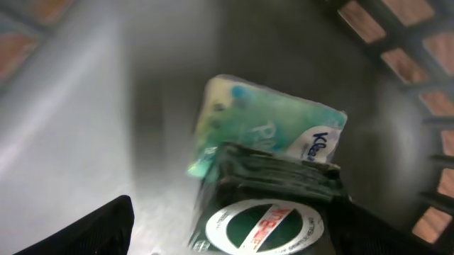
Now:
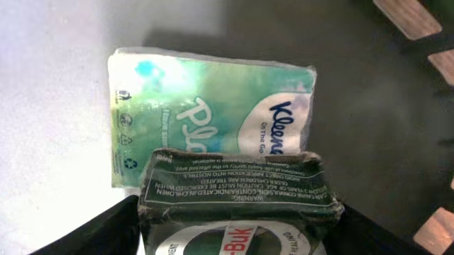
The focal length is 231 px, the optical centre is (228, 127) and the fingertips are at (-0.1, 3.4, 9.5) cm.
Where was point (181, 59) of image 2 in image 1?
[263, 90]
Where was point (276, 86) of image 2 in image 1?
[320, 121]
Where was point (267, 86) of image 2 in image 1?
[314, 119]
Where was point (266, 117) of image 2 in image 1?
[309, 140]
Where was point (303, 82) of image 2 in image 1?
[338, 122]
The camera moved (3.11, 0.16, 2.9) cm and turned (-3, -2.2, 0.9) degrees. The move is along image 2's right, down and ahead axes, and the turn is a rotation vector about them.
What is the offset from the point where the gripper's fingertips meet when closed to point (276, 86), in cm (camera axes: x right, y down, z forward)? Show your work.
Match in image 1: (320, 121)
Lens distortion: small
Without the rotation = (320, 121) rotated by (3, 2.2, -0.9) degrees = (331, 107)
Disparity in x = 331 - 276 = 55 px
Pixels from centre = 331 - 228 = 103 px
Depth = (focal length * move right - pixels from centre * move ahead) / disparity = (231 * 3.11 - 103 * 2.9) / 55 = (718.41 - 298.7) / 55 = 419.71 / 55 = 7.6 cm
Right of the camera = (x - centre x) * depth / focal length = (276 - 228) * 7.6 / 231 = 1.6 cm
Down from the camera = (y - centre y) * depth / focal length = (86 - 127) * 7.6 / 231 = -1.3 cm
Offset = (right, down, depth) - fingertips = (1.6, -1.3, 7.6) - (-0.1, 3.4, 9.5) = (1.7, -4.7, -1.9) cm
Would the fingertips close on that exact spot? no
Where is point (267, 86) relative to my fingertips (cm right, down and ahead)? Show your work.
Match in image 1: (314, 119)
Lens distortion: small
Without the rotation = (314, 119) rotated by (3, 2.2, -0.9) degrees = (324, 105)
Disparity in x = 324 - 267 = 57 px
Pixels from centre = 324 - 228 = 96 px
Depth = (focal length * move right - pixels from centre * move ahead) / disparity = (231 * 3.11 - 96 * 2.9) / 57 = (718.41 - 278.4) / 57 = 440.01 / 57 = 7.7 cm
Right of the camera = (x - centre x) * depth / focal length = (267 - 228) * 7.7 / 231 = 1.3 cm
Down from the camera = (y - centre y) * depth / focal length = (86 - 127) * 7.7 / 231 = -1.4 cm
Offset = (right, down, depth) - fingertips = (1.3, -1.4, 7.7) - (-0.1, 3.4, 9.5) = (1.4, -4.8, -1.8) cm
Would the fingertips close on that exact spot? no
